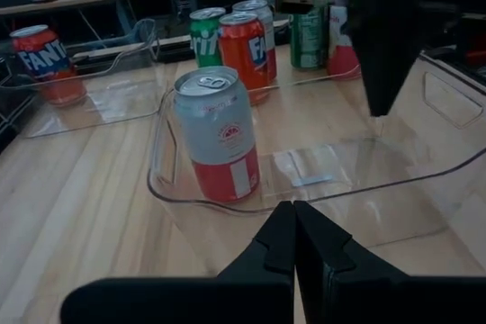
From what you can see, is the silver-and-red can at (212, 109) narrow enough to fit between fingers opened to 5 inches? yes
Does the red can at (39, 48) have to shift right or left so it's in the horizontal middle of the photo? right
Can you tell me if the red can at (39, 48) is right or left of the silver-and-red can at (212, 109) in this shot? left
is the green can at (204, 17) down or up from the silver-and-red can at (212, 109) in the frame up
From the red can at (39, 48), in which camera directions and by how much does the green can at (204, 17) lie? Left/right, up/down, forward/back please. right 10.5 inches; up 1.1 inches; back 1.5 inches
Answer farther or closer: relative to the camera, which way must the red can at (39, 48) move to reach the silver-and-red can at (212, 109)? closer
